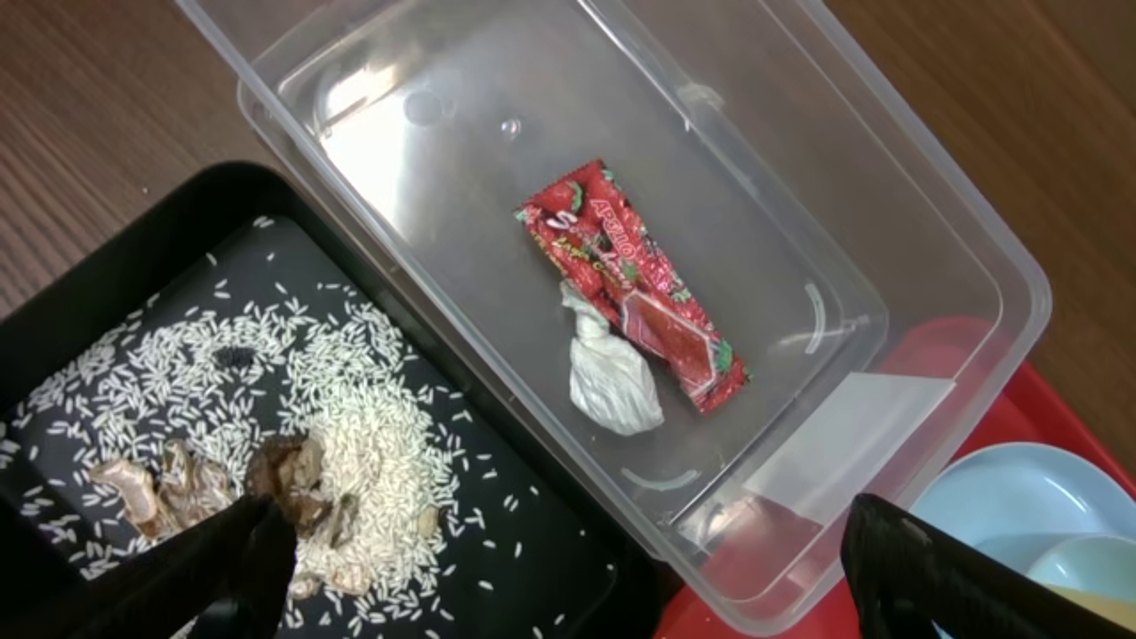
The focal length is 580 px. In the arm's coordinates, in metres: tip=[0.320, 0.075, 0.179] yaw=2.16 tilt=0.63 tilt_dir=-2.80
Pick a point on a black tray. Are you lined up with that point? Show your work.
Black tray: at (586, 574)
Where the gripper would land if it went straight down: (497, 448)
Error right in the image ≈ 0.044 m
Error up in the image ≈ -0.060 m
Image right, in the arm's axes = (cos(yaw), sin(yaw)) = (cos(2.16), sin(2.16)) = (-0.556, 0.831)
Image up, in the arm's axes = (-sin(yaw), cos(yaw)) = (-0.831, -0.556)
Move = error right × image right + error up × image up = 0.044 × (-0.556, 0.831) + (-0.060) × (-0.831, -0.556) = (0.025, 0.070) m
Goal = tip + move = (0.320, 0.075) + (0.025, 0.070) = (0.345, 0.145) m
Distance to move = √(0.025² + 0.070²) = 0.074 m
Lined up (within 0.02 m)? 0.074 ≥ 0.02, so no
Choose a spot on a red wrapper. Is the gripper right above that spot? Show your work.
Red wrapper: at (581, 220)
Where the gripper would land if it went straight down: (497, 448)
Error right in the image ≈ 0.035 m
Error up in the image ≈ 0.109 m
Image right, in the arm's axes = (cos(yaw), sin(yaw)) = (cos(2.16), sin(2.16)) = (-0.556, 0.831)
Image up, in the arm's axes = (-sin(yaw), cos(yaw)) = (-0.831, -0.556)
Move = error right × image right + error up × image up = 0.035 × (-0.556, 0.831) + 0.109 × (-0.831, -0.556) = (-0.110, -0.032) m
Goal = tip + move = (0.320, 0.075) + (-0.110, -0.032) = (0.210, 0.043) m
Distance to move = √((-0.110)² + (-0.032)²) = 0.115 m
Lined up (within 0.02 m)? 0.115 ≥ 0.02, so no
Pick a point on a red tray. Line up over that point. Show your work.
Red tray: at (1032, 416)
Where the gripper would land if it went straight down: (497, 448)
Error right in the image ≈ 0.304 m
Error up in the image ≈ 0.017 m
Image right, in the arm's axes = (cos(yaw), sin(yaw)) = (cos(2.16), sin(2.16)) = (-0.556, 0.831)
Image up, in the arm's axes = (-sin(yaw), cos(yaw)) = (-0.831, -0.556)
Move = error right × image right + error up × image up = 0.304 × (-0.556, 0.831) + 0.017 × (-0.831, -0.556) = (-0.183, 0.243) m
Goal = tip + move = (0.320, 0.075) + (-0.183, 0.243) = (0.137, 0.318) m
Distance to move = √((-0.183)² + 0.243²) = 0.304 m
Already lined up (within 0.02 m)? 0.304 ≥ 0.02, so no
